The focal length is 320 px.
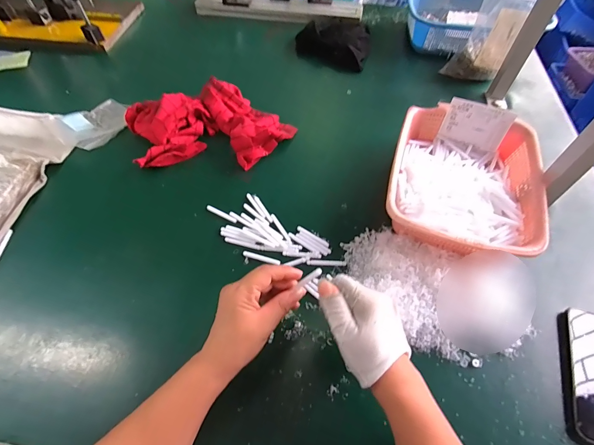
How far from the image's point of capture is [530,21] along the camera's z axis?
60.1 cm

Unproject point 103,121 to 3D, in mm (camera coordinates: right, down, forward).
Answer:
(-404, -211, 672)

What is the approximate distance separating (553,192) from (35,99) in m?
1.220

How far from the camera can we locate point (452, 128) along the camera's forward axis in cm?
59.6

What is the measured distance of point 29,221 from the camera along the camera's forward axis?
20.77 inches

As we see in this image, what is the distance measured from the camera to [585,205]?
0.544 m

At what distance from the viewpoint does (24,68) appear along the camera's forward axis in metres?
0.815

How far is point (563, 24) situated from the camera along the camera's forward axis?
5.244 feet

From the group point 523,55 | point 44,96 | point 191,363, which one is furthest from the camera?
point 44,96

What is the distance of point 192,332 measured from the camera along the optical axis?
43.3cm

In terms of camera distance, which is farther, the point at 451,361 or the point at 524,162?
the point at 524,162

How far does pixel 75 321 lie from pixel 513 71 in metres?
0.894

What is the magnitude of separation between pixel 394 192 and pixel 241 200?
9.94 inches

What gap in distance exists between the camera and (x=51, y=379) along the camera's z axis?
0.388 meters

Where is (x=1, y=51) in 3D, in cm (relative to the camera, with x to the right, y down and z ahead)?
(-75.9, -43.9, 82.7)

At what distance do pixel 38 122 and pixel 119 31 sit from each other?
381 millimetres

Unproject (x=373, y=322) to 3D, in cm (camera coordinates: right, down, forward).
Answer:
(7.4, 9.7, 31.1)

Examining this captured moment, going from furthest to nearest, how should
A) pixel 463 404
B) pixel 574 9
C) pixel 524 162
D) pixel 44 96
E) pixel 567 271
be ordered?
pixel 574 9
pixel 44 96
pixel 524 162
pixel 567 271
pixel 463 404

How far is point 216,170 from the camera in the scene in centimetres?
60.4

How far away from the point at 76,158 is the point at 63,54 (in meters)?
0.457

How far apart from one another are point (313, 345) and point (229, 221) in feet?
0.779

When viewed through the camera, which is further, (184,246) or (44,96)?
(44,96)

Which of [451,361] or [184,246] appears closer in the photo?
[451,361]
